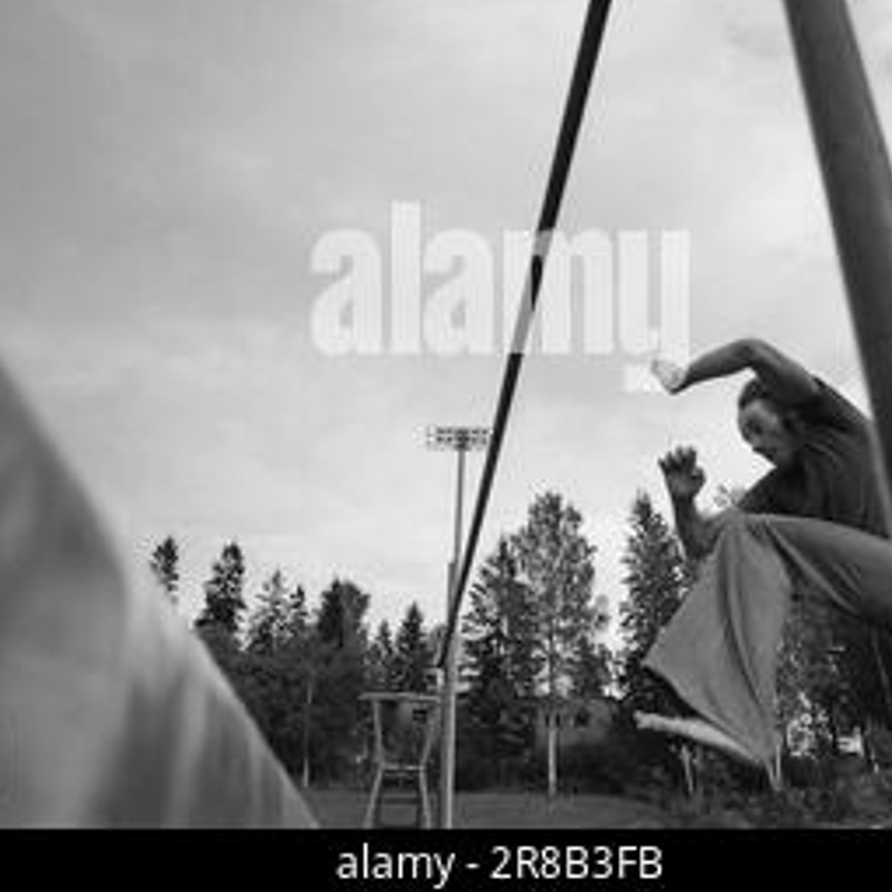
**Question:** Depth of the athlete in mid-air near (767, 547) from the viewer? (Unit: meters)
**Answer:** 3.81 metres

